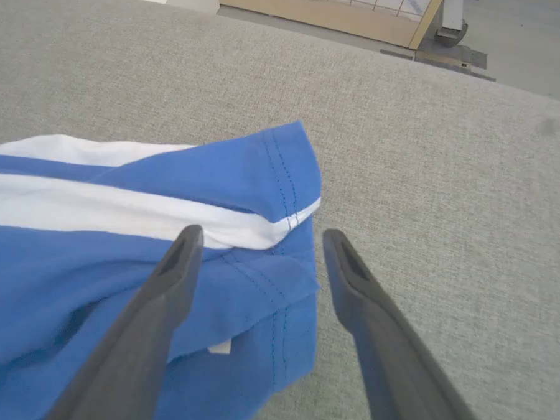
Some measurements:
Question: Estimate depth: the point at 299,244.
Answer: 14.6 cm

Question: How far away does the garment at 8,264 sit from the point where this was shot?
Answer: 11.5 cm

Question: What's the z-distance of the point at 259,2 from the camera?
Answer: 69.4 cm

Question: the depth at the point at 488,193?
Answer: 17.5 cm

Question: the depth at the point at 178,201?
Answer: 13.7 cm

